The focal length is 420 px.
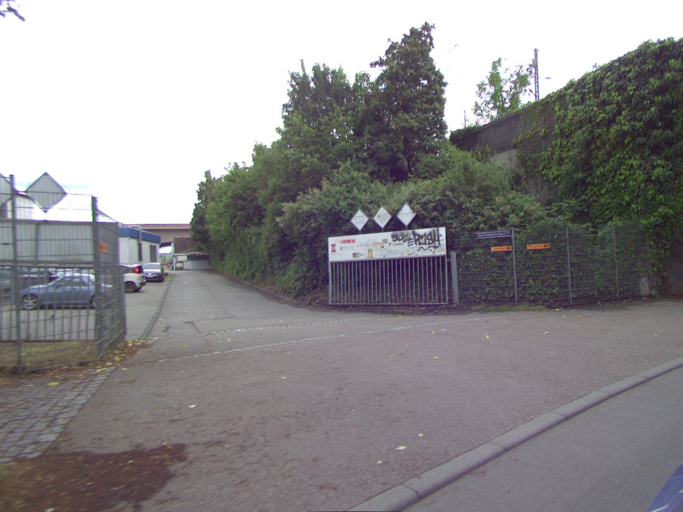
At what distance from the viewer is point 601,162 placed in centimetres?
1495

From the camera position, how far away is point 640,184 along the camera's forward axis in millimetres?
13716

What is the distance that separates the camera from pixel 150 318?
1376 cm

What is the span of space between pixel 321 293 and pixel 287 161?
9843 mm

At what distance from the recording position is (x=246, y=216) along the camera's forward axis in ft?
90.5

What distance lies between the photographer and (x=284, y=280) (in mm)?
19766

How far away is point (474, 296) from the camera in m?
12.8

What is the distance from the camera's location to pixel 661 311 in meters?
10.1

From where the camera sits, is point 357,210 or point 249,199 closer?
point 357,210

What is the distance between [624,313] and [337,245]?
8.99 meters

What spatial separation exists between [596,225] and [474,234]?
5605 millimetres

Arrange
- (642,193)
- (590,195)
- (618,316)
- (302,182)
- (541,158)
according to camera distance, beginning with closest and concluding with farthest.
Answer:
(618,316), (642,193), (590,195), (541,158), (302,182)

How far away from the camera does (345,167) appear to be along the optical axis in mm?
16928

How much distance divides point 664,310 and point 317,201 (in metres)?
11.5

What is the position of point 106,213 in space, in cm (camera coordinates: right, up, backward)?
(-379, 67, -697)

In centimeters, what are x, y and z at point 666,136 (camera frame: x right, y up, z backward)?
(1042, 370, -1318)

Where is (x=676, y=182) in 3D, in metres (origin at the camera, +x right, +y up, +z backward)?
(10.85, 2.29, -13.31)

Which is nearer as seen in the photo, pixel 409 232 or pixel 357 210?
pixel 409 232

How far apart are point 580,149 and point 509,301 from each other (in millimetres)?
6937

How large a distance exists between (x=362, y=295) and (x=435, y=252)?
3079mm

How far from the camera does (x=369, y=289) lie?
15059 millimetres

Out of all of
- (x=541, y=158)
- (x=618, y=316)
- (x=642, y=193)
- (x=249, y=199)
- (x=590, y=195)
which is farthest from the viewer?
(x=249, y=199)

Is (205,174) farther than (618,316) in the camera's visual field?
Yes
